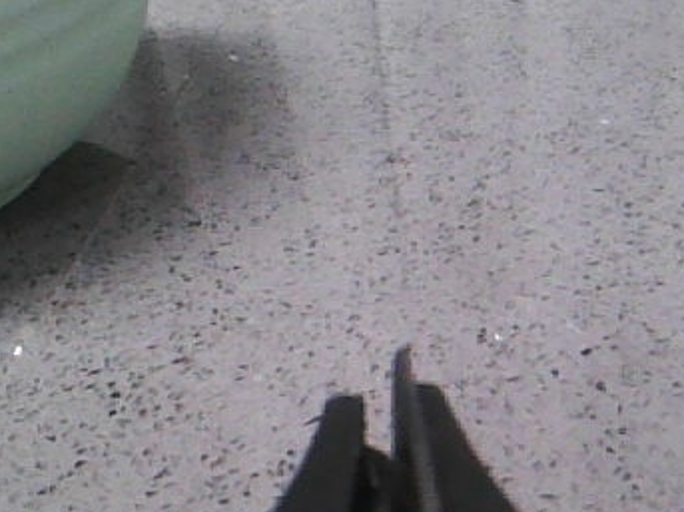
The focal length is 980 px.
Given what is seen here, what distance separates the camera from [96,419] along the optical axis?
0.719 feet

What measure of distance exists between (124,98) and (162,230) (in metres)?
0.098

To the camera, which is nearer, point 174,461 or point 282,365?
point 174,461

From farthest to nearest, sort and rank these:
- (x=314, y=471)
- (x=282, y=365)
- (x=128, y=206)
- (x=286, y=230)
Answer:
1. (x=128, y=206)
2. (x=286, y=230)
3. (x=282, y=365)
4. (x=314, y=471)

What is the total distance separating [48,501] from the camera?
0.201 meters

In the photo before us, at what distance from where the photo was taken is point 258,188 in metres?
0.294

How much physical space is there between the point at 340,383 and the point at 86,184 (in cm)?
13.0

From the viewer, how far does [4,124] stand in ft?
0.798

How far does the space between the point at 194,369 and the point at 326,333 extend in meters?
0.031

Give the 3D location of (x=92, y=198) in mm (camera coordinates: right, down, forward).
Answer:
(-75, -18, 299)

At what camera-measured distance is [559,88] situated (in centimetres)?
32.6

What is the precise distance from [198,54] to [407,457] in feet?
1.025

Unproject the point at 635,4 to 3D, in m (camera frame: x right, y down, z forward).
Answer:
(0.115, -0.098, 0.377)

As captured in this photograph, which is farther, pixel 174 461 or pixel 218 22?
pixel 218 22

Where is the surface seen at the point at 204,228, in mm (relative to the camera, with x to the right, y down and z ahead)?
(-39, -8, 278)

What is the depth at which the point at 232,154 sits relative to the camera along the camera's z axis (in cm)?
31.4

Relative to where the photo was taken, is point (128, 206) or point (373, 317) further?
point (128, 206)

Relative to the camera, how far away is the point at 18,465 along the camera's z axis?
0.211 meters

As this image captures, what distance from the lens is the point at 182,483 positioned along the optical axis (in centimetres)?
20.1

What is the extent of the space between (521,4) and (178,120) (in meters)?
0.149

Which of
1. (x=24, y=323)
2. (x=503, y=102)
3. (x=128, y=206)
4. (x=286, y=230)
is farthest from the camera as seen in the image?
(x=503, y=102)

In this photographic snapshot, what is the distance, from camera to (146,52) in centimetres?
39.4

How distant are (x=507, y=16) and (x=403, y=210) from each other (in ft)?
0.474
